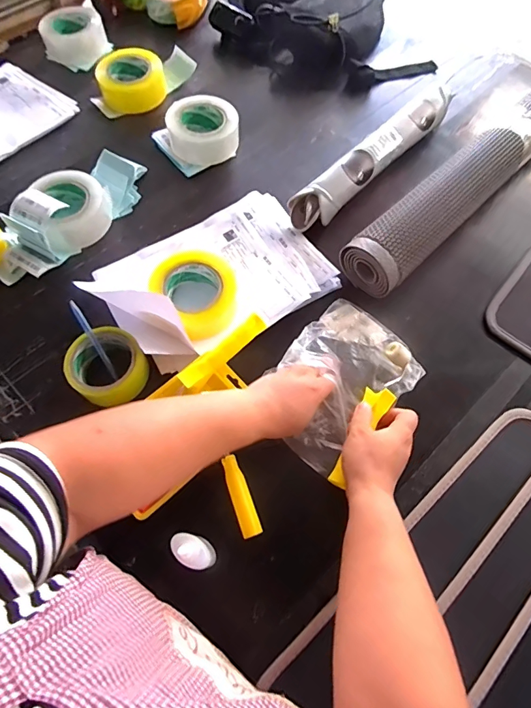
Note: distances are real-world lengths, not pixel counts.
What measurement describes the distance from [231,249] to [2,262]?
335 mm

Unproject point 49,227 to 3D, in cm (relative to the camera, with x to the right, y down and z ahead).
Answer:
(-30.4, -17.8, 59.8)

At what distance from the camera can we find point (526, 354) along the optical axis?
24.15 inches

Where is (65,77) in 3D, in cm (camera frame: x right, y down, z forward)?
(-38.3, -52.9, 81.4)

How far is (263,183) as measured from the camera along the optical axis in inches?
28.63

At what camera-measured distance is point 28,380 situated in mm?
559

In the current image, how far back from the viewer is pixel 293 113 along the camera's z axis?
82.0cm

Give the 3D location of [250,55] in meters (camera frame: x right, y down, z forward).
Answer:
(-0.032, -0.614, 0.874)

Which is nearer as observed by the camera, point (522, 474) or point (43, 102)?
point (522, 474)

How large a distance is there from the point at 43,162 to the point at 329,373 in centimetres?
62.0

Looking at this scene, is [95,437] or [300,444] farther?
[300,444]

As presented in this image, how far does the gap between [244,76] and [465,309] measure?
65.3 centimetres

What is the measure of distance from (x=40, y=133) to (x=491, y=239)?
0.79 m

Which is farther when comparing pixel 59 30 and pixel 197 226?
pixel 59 30

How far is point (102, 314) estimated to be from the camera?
614 mm

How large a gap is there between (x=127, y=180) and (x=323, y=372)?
1.483 ft

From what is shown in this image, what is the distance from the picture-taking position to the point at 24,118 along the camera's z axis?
2.387 ft

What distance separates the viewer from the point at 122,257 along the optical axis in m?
0.65

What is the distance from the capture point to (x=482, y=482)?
540 mm

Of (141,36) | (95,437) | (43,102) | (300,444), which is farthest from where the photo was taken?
(141,36)

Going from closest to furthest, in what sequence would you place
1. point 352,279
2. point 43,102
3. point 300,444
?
point 300,444 < point 352,279 < point 43,102

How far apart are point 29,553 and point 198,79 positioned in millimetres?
871

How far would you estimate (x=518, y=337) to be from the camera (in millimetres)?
622
